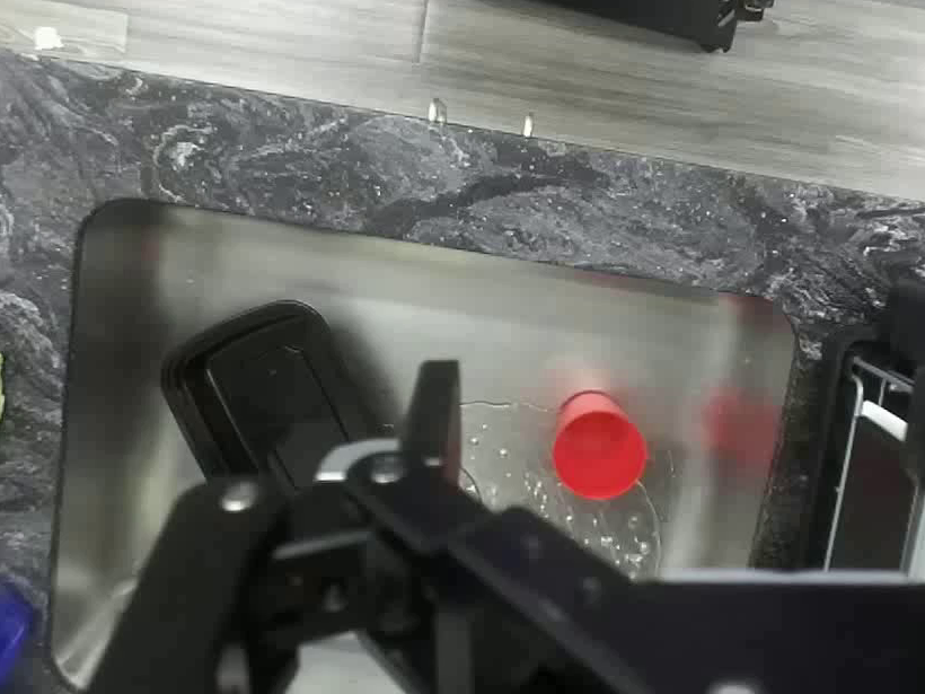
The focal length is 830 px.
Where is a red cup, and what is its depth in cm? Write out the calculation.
Location: (600, 449)
Endpoints: (558, 475), (628, 421)
Size in the image = √((628 - 558)² + (475 - 421)²) = 88 px
True size ≈ 7.5 cm
Distance = focal length · true size / size in the image = 830 · 7.5 / 88 = 70.7 cm
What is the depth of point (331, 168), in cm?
56.8
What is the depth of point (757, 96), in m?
1.427
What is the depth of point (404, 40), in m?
1.394
